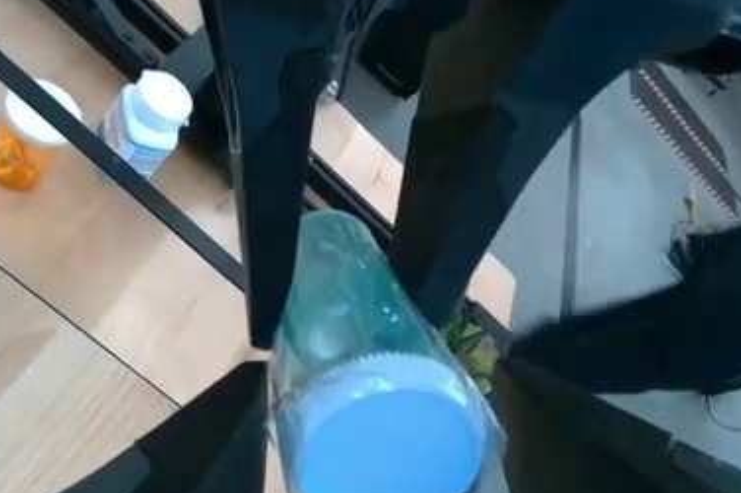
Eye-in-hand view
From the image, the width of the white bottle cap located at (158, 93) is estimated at 38 millimetres.
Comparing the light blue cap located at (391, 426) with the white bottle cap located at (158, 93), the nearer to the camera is the light blue cap.
